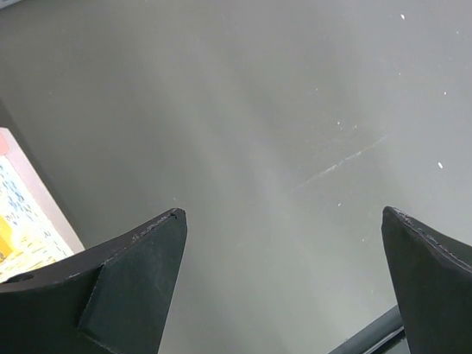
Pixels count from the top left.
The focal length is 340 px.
the printed card at (22, 216) L/R: Left
